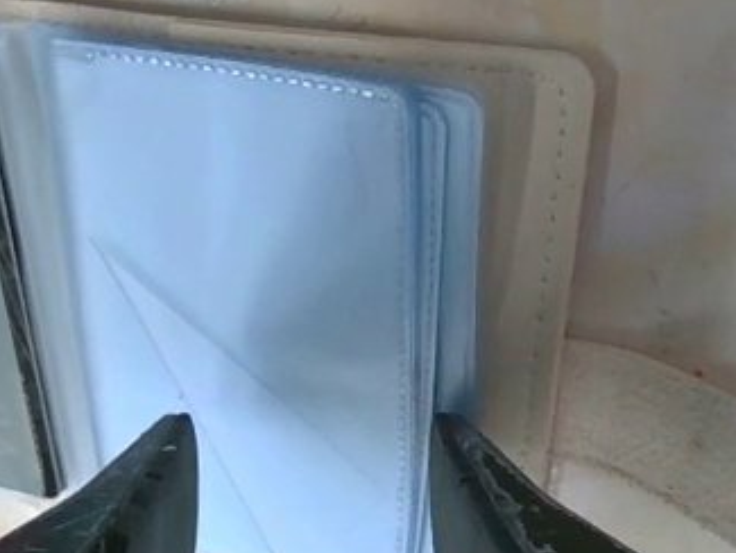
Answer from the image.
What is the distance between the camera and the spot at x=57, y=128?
Depth: 15.1 cm.
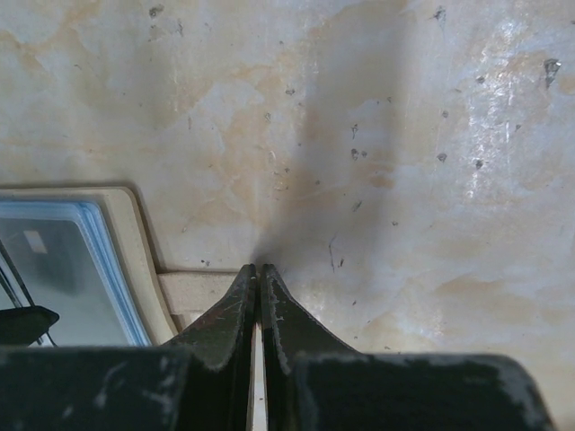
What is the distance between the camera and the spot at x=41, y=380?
Depth: 3.0 cm.
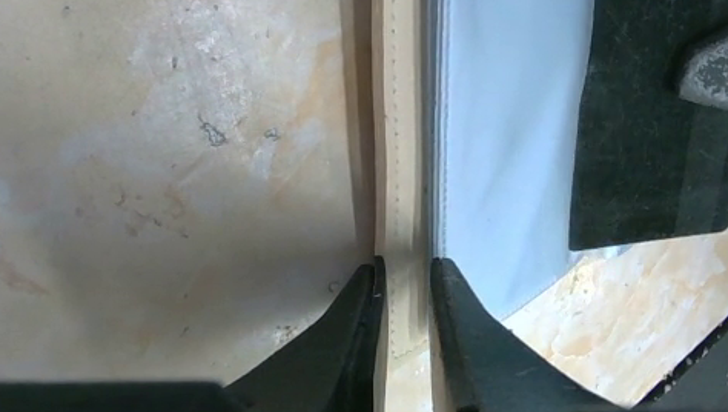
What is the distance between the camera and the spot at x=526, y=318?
Depth: 20.0 cm.
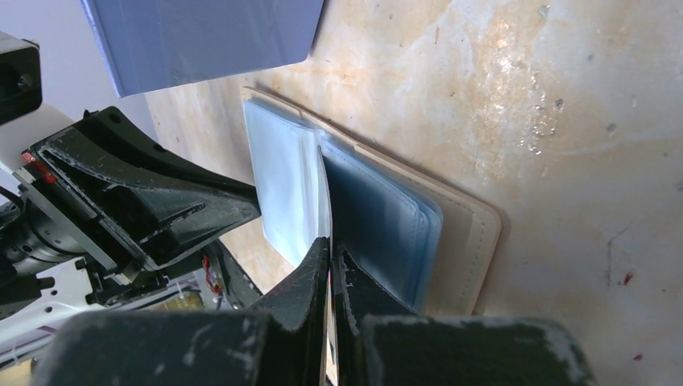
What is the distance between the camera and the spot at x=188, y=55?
Depth: 10.9 cm.
